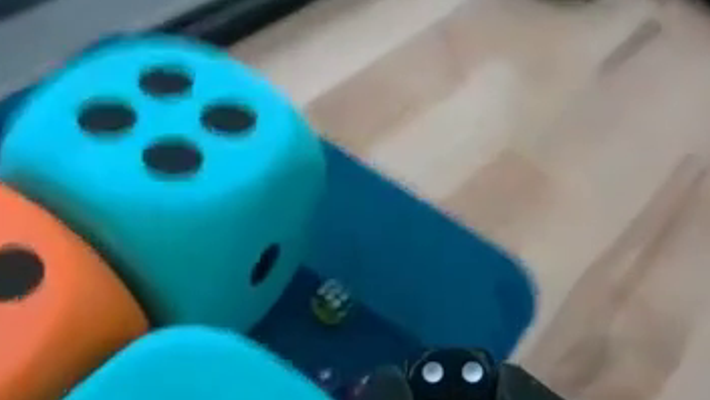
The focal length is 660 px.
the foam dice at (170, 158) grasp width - 100mm
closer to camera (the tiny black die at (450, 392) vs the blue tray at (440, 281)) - The tiny black die
